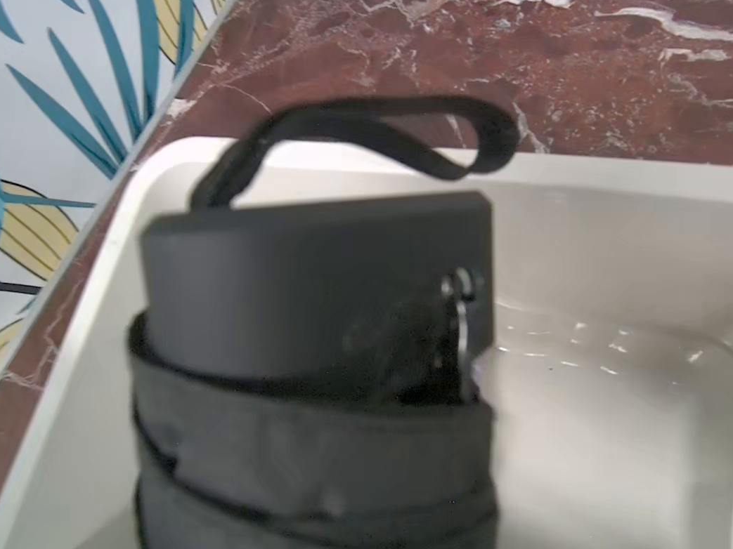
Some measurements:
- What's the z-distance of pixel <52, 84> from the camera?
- 44.2 cm
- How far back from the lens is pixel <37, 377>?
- 38.7 cm
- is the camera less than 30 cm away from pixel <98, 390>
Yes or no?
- yes
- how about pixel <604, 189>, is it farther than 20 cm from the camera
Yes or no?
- no
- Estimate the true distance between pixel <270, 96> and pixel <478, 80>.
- 17.8 cm
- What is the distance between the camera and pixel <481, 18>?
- 38.8 cm
